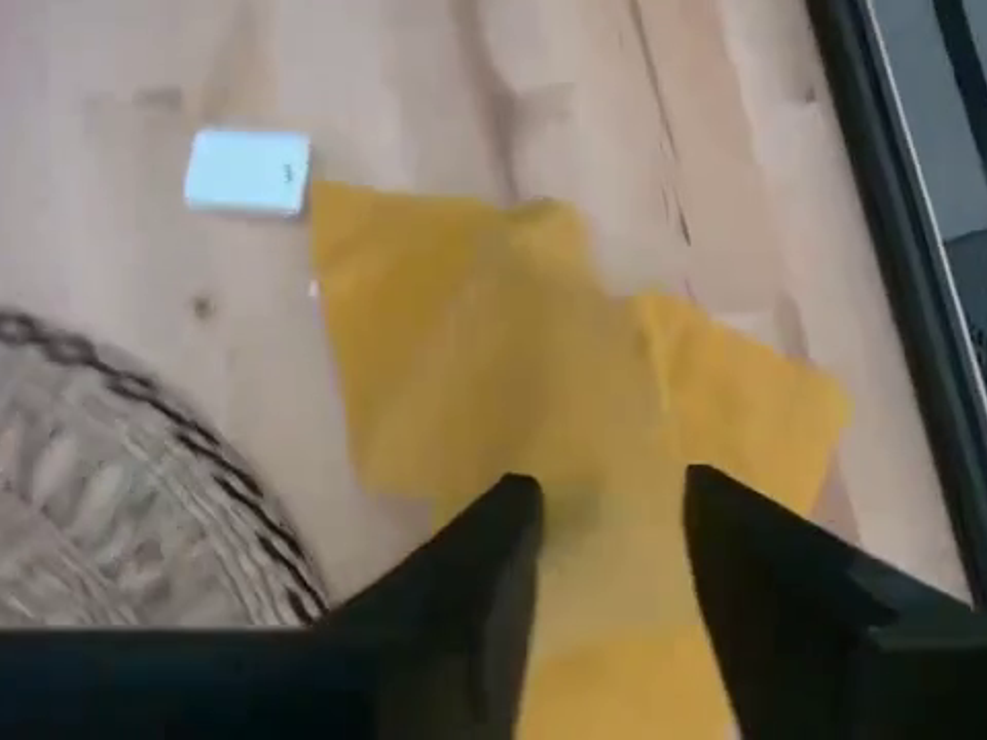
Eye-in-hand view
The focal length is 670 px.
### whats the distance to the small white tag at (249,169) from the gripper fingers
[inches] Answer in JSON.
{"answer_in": 9.6}

